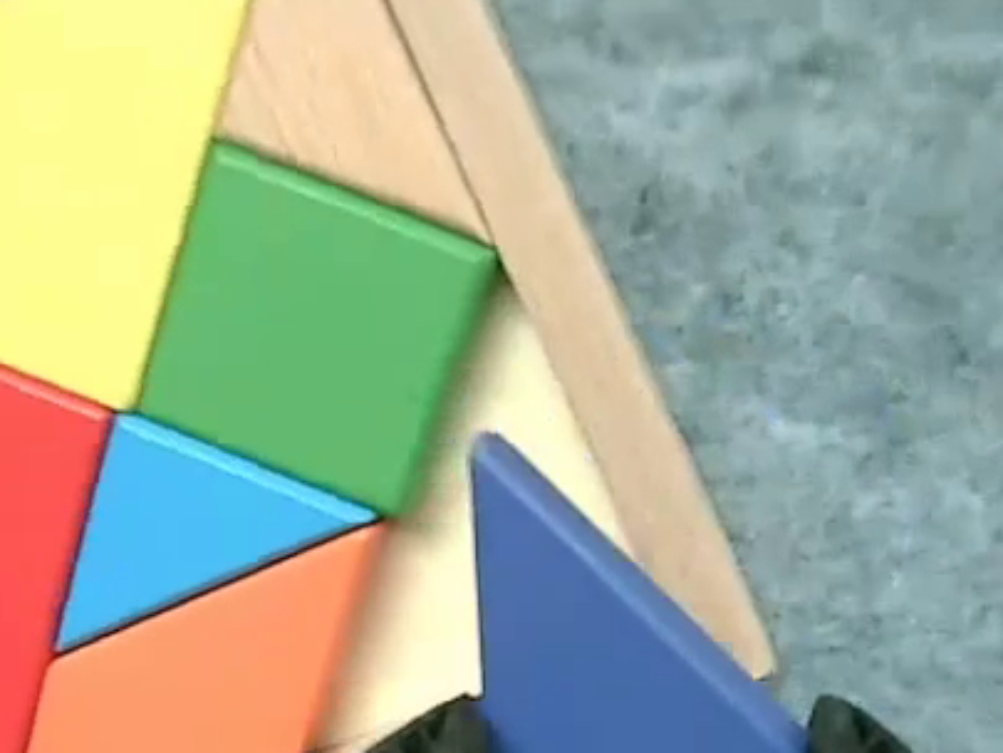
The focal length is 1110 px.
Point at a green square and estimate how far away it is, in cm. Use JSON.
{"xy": [315, 328], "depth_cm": 14.0}
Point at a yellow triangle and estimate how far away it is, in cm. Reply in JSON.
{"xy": [33, 152], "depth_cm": 14.0}
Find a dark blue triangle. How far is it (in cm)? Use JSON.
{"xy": [612, 709], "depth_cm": 11.8}
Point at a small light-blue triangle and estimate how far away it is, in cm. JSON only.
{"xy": [182, 526], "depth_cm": 14.8}
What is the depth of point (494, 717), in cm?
12.3
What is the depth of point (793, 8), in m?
0.13
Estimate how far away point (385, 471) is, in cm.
14.3
